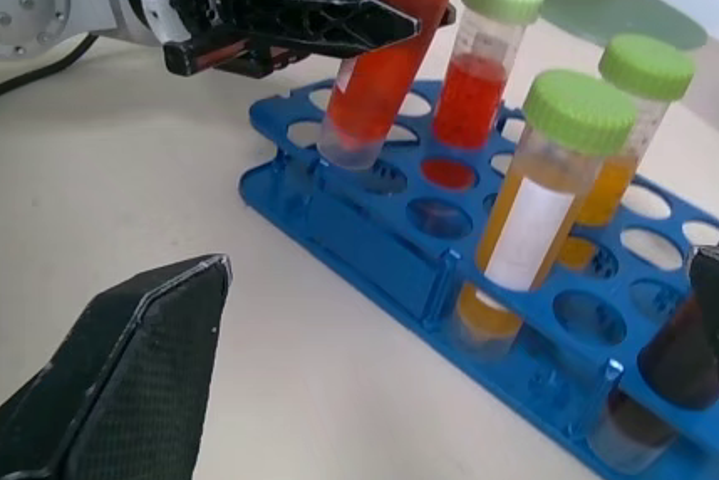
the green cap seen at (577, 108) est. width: 1.3in.
